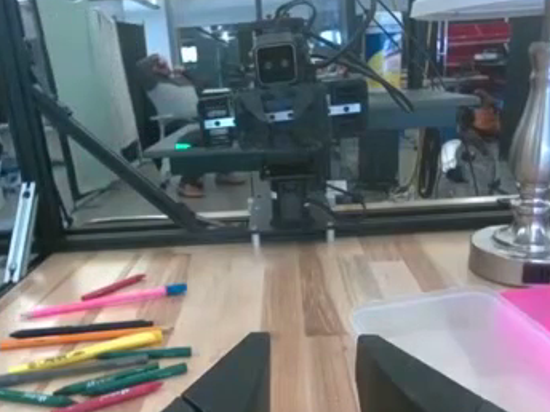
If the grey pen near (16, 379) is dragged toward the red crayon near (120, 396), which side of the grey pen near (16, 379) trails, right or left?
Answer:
Left
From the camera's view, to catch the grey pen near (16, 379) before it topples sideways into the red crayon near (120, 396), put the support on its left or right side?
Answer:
Right
